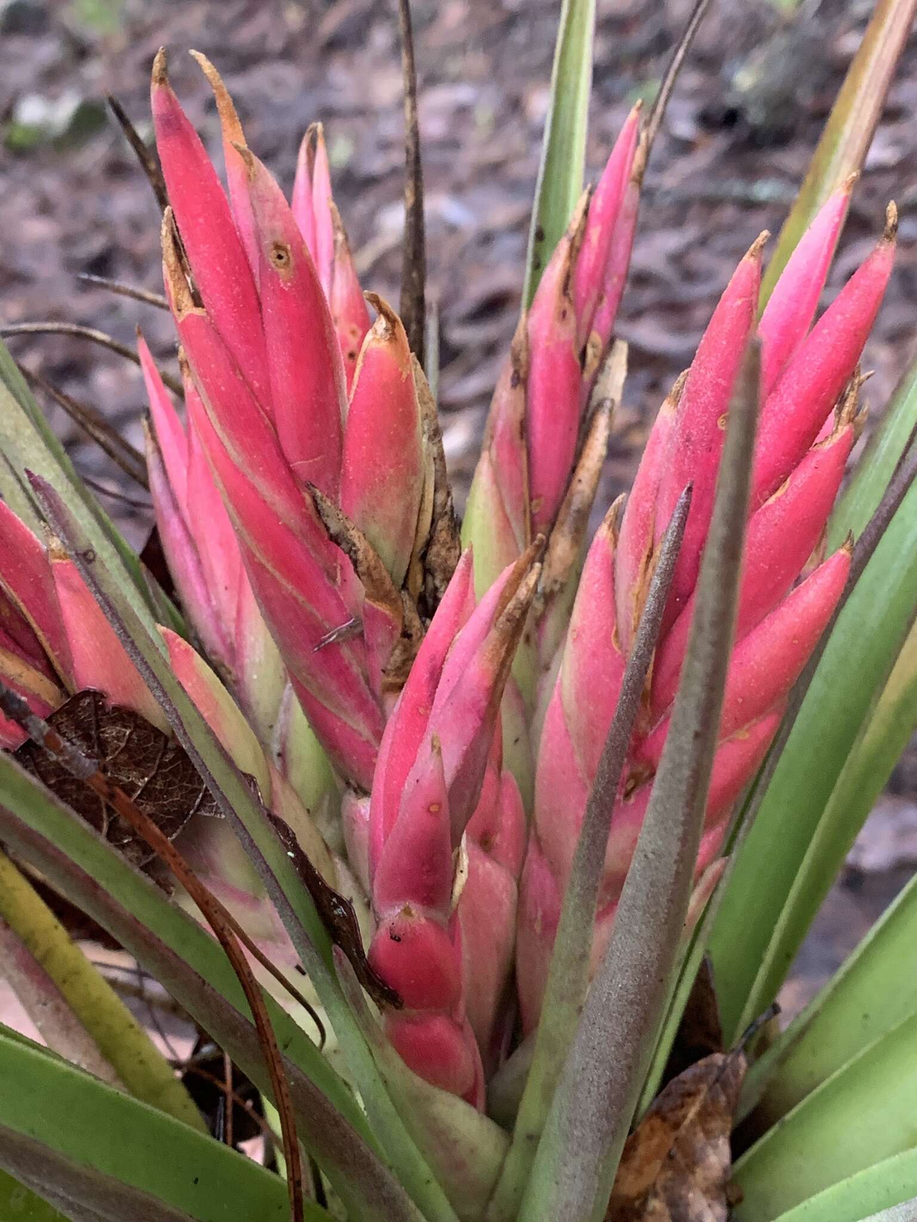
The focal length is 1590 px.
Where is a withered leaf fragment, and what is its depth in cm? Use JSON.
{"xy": [122, 769], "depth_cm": 27.1}
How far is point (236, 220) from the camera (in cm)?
24.5
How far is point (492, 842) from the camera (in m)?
0.289
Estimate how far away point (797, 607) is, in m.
0.240
